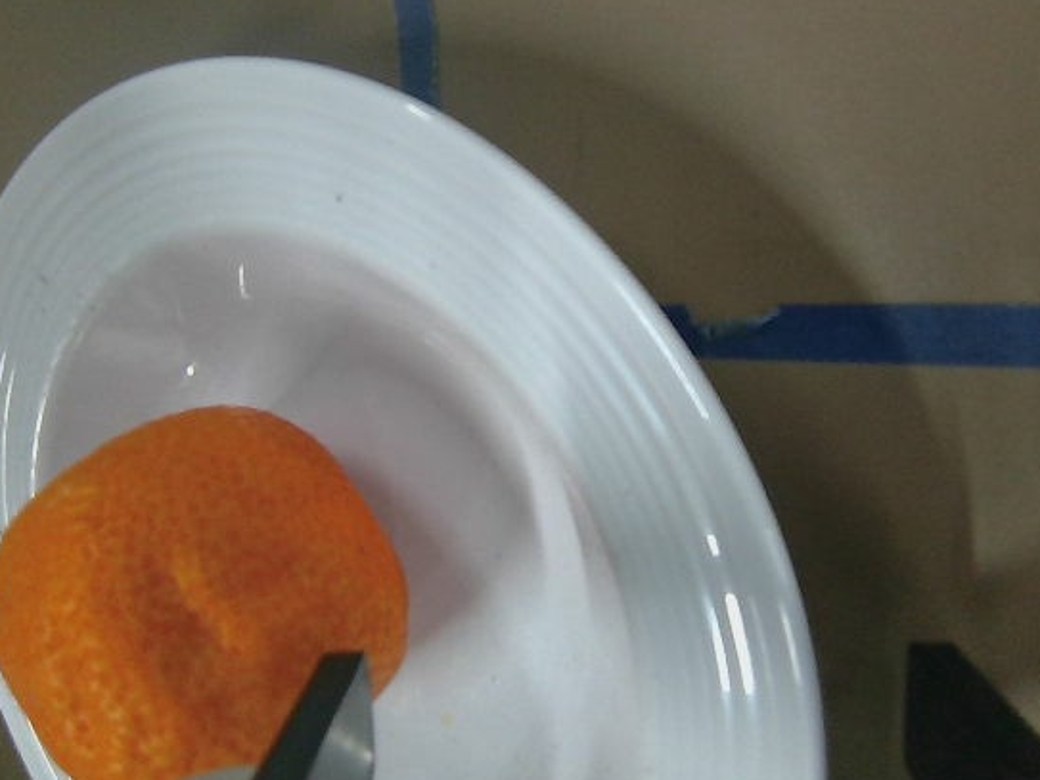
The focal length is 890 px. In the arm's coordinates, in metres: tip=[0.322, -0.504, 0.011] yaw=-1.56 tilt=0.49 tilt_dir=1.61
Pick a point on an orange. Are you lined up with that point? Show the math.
Orange: at (177, 581)
Where the gripper would land: (632, 667)
Gap right in the picture ≈ -0.064 m
Gap up in the picture ≈ 0.021 m
Picture right, in the arm's axes = (cos(yaw), sin(yaw)) = (cos(-1.56), sin(-1.56)) = (0.011, -1.000)
Picture up, in the arm's axes = (-sin(yaw), cos(yaw)) = (1.000, 0.011)
Move = gap right · picture right + gap up · picture up = -0.064 · (0.011, -1.000) + 0.021 · (1.000, 0.011) = (0.020, 0.064) m
Goal = tip + move = (0.322, -0.504) + (0.020, 0.064) = (0.342, -0.440) m
Distance to move = √(0.020² + 0.064²) = 0.067 m
Lined up (within 0.02 m)? 0.067 ≥ 0.02, so no
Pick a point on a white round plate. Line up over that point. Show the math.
White round plate: at (280, 236)
Where the gripper would land: (632, 667)
Gap right in the picture ≈ -0.062 m
Gap up in the picture ≈ 0.079 m
Picture right, in the arm's axes = (cos(yaw), sin(yaw)) = (cos(-1.56), sin(-1.56)) = (0.011, -1.000)
Picture up, in the arm's axes = (-sin(yaw), cos(yaw)) = (1.000, 0.011)
Move = gap right · picture right + gap up · picture up = -0.062 · (0.011, -1.000) + 0.079 · (1.000, 0.011) = (0.078, 0.063) m
Goal = tip + move = (0.322, -0.504) + (0.078, 0.063) = (0.400, -0.441) m
Distance to move = √(0.078² + 0.063²) = 0.100 m
Lined up to begin with (within 0.02 m)? 0.100 ≥ 0.02, so no
